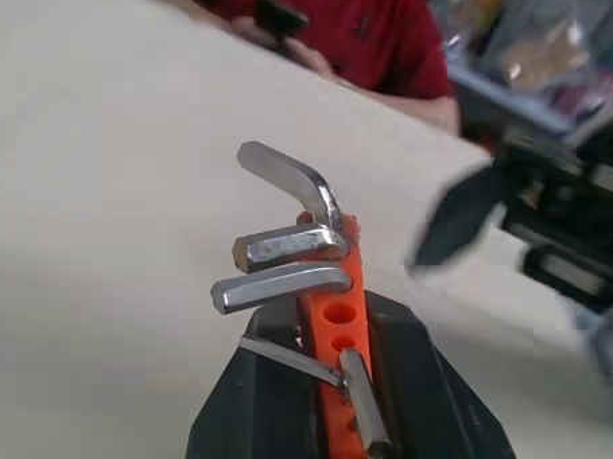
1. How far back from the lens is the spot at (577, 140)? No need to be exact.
8 inches or so.
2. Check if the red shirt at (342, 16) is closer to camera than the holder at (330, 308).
nope
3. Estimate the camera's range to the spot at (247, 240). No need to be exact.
Roughly 3 inches.
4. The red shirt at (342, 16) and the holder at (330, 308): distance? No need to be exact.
roughly 38 inches
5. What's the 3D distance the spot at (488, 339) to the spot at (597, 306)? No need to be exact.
About 5 inches, straight-line.
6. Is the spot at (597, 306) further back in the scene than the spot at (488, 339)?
nope
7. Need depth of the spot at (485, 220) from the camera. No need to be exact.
7 inches.
